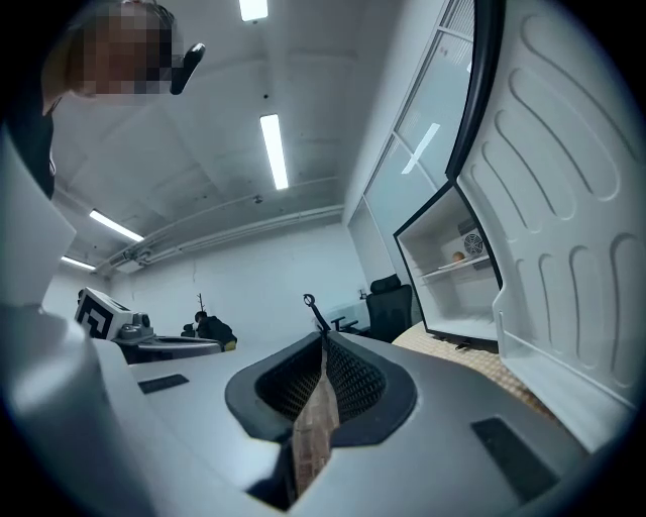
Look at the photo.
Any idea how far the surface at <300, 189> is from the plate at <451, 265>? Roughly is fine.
about 3.3 meters
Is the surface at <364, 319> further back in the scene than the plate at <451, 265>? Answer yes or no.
yes
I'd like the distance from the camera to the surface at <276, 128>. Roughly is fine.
about 1.4 meters
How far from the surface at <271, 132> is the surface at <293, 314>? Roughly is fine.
about 3.0 meters
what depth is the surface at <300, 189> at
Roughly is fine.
about 3.2 meters
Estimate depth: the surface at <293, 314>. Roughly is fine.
about 2.9 meters
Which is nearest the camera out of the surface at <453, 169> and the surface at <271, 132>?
the surface at <453, 169>
